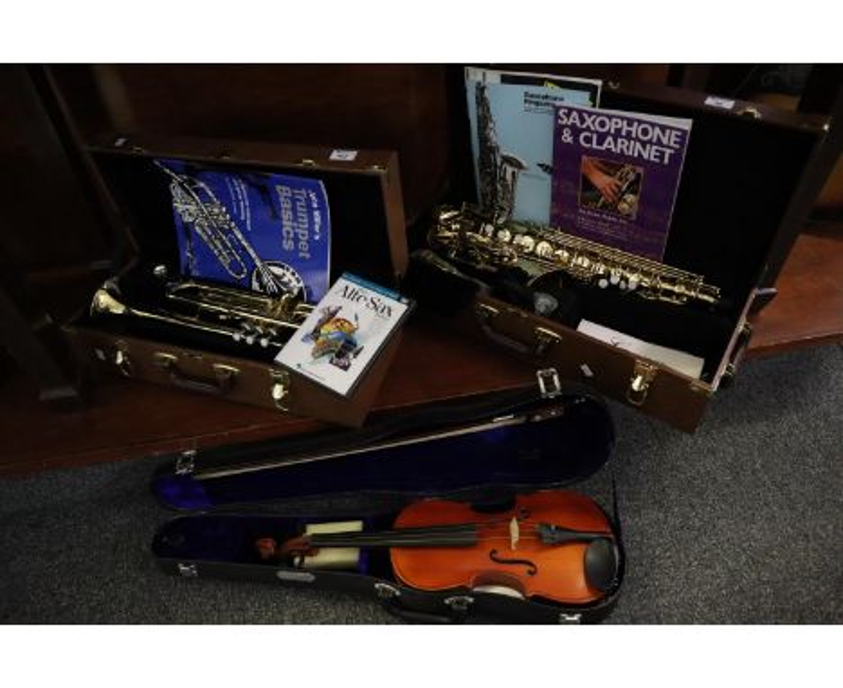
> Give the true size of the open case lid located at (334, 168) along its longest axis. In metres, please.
0.50 m
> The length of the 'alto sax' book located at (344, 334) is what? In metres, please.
0.20 m
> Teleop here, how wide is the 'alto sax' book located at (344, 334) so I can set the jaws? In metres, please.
0.13 m
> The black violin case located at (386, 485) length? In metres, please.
0.79 m
